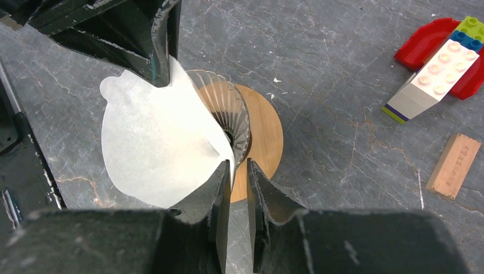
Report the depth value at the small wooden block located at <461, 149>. 280mm
